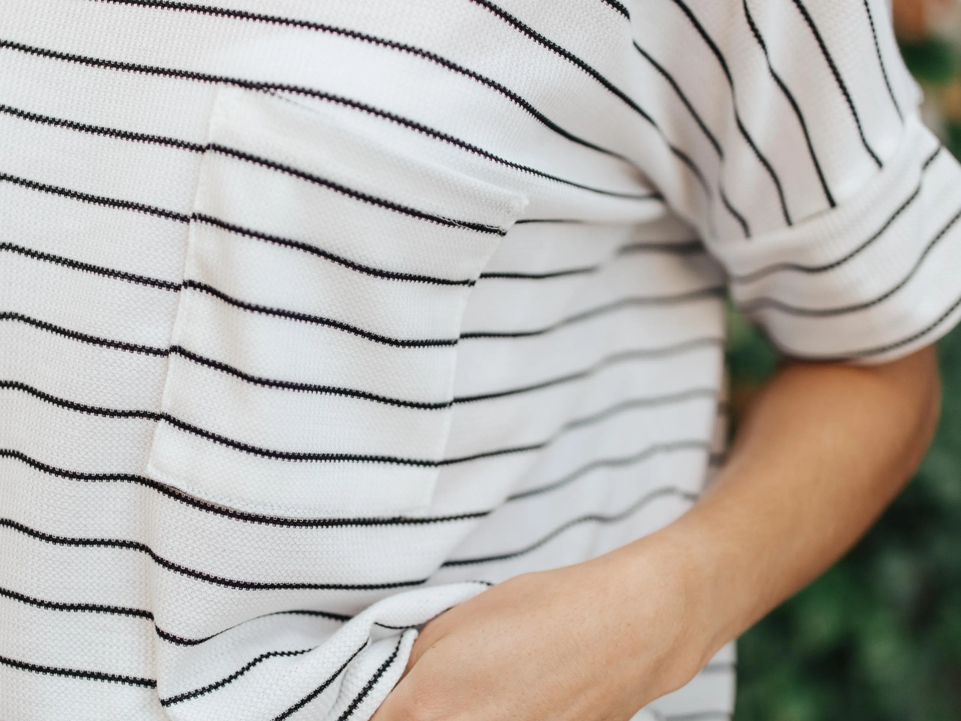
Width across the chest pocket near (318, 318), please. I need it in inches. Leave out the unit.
4.5
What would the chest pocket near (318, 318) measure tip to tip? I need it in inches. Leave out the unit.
6.3
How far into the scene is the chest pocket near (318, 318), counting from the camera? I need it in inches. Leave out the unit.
33.8
